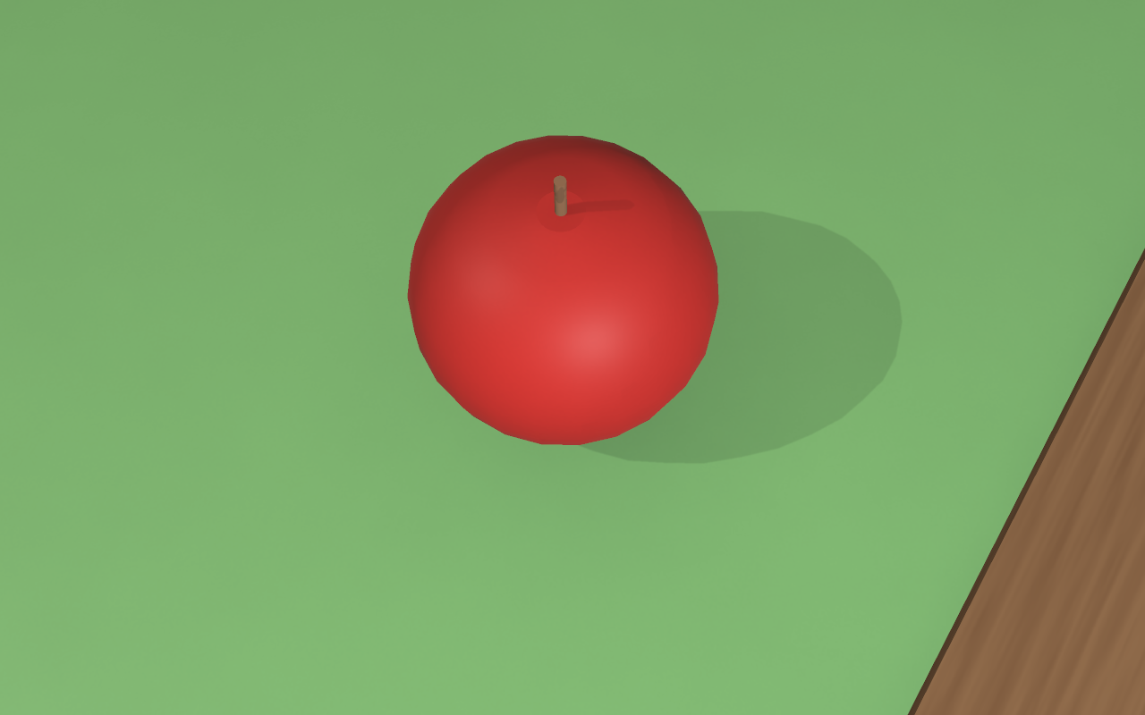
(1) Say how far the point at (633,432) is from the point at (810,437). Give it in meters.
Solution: 0.043 meters
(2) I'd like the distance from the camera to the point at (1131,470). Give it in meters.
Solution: 0.254 meters
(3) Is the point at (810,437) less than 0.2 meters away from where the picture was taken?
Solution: Nope
